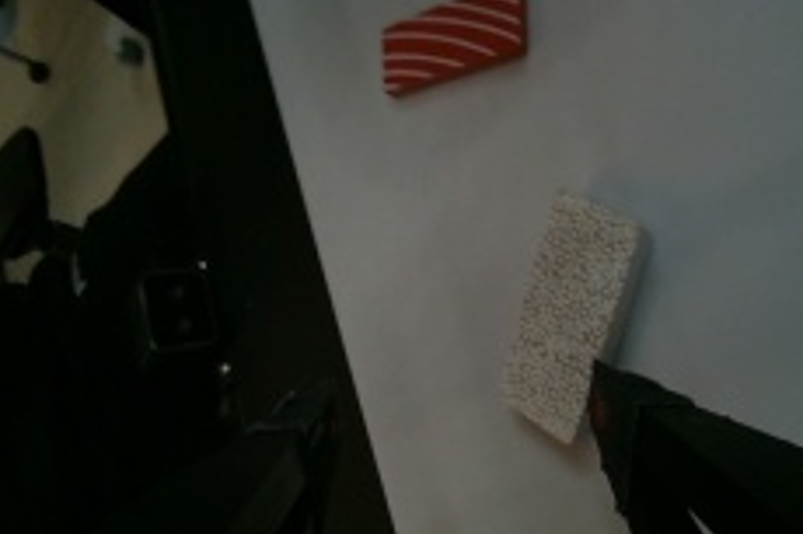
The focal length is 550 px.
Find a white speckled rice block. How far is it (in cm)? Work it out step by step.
Location: (581, 291)
Endpoints: (525, 306), (619, 334)
Size in pixels = sqrt((619 - 525)^2 + (334 - 306)^2) = 98 px
Actual size ≈ 3.9 cm
Distance from the camera = focal length * actual size / size in pixels = 550 * 3.9 / 98 = 21.9 cm
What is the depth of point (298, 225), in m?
0.337
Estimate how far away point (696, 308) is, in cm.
21.6
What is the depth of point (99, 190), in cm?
166.2
